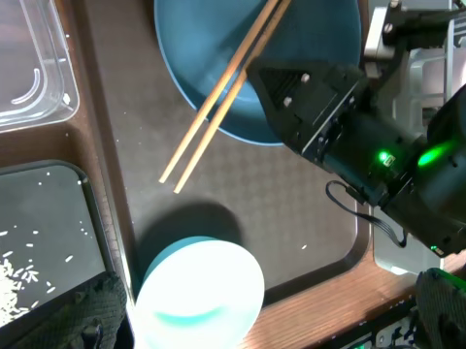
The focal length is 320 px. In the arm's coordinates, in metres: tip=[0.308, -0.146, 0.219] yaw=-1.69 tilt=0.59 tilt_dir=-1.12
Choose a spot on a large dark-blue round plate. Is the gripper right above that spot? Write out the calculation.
Large dark-blue round plate: at (202, 25)
Where the gripper would land: (146, 177)
Error right in the picture ≈ 0.054 m
Error up in the picture ≈ 0.140 m
Picture right, in the arm's axes = (cos(yaw), sin(yaw)) = (cos(-1.69), sin(-1.69)) = (-0.119, -0.993)
Picture up, in the arm's axes = (-sin(yaw), cos(yaw)) = (0.993, -0.119)
Move = error right × picture right + error up × picture up = 0.054 × (-0.119, -0.993) + 0.140 × (0.993, -0.119) = (0.133, -0.070) m
Target = tip + move = (0.308, -0.146) + (0.133, -0.070) = (0.441, -0.216) m
Distance to move = √(0.133² + (-0.070)²) = 0.150 m
Lined up (within 0.02 m)? 0.150 ≥ 0.02, so no
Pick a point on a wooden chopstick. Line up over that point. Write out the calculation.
Wooden chopstick: at (251, 56)
Where the gripper would land: (146, 177)
Error right in the picture ≈ 0.079 m
Error up in the picture ≈ 0.105 m
Picture right, in the arm's axes = (cos(yaw), sin(yaw)) = (cos(-1.69), sin(-1.69)) = (-0.119, -0.993)
Picture up, in the arm's axes = (-sin(yaw), cos(yaw)) = (0.993, -0.119)
Move = error right × picture right + error up × picture up = 0.079 × (-0.119, -0.993) + 0.105 × (0.993, -0.119) = (0.095, -0.091) m
Target = tip + move = (0.308, -0.146) + (0.095, -0.091) = (0.403, -0.237) m
Distance to move = √(0.095² + (-0.091)²) = 0.132 m
Lined up before the move (within 0.02 m)? 0.132 ≥ 0.02, so no
